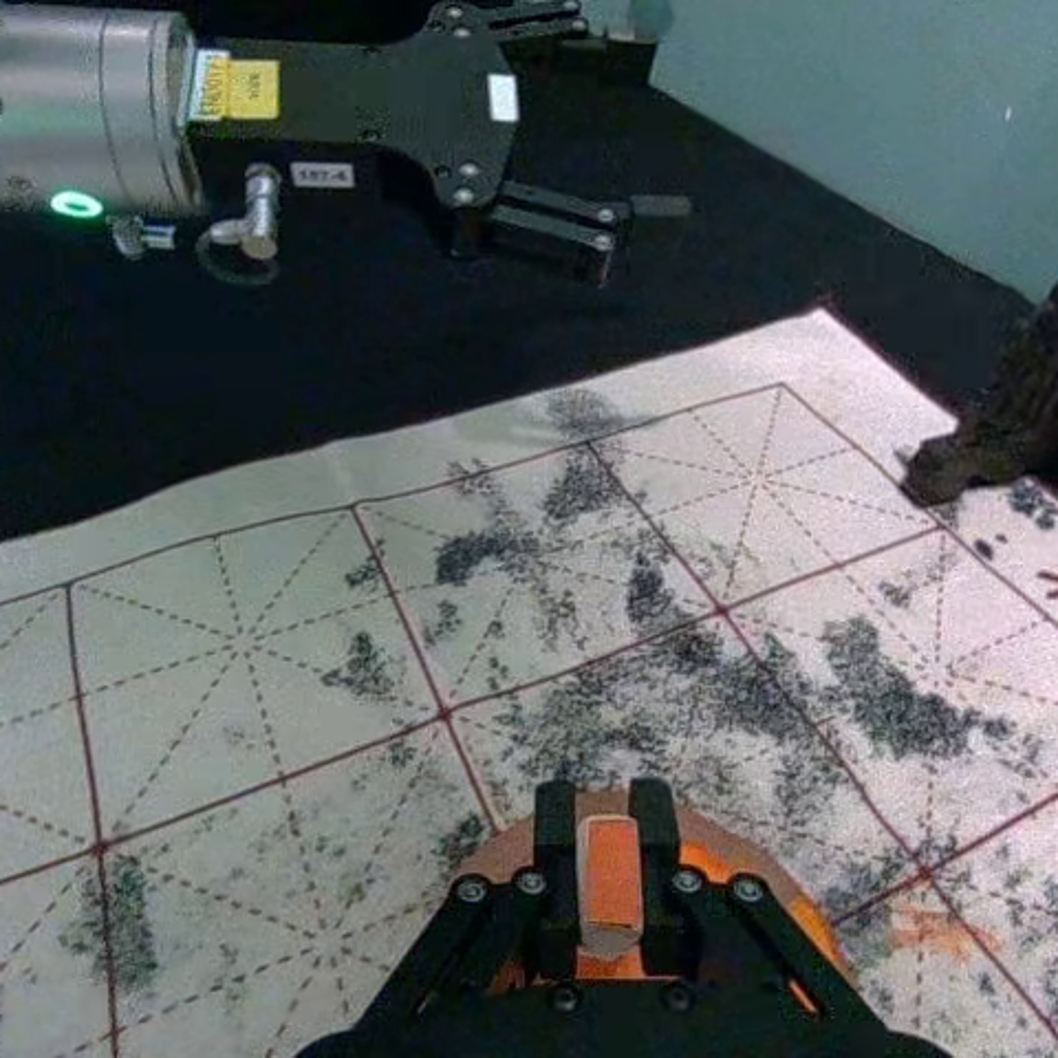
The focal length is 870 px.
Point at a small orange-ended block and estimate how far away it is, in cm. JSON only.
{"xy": [607, 838], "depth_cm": 14.9}
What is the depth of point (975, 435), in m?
0.315
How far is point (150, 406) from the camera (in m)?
0.363
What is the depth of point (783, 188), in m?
0.534
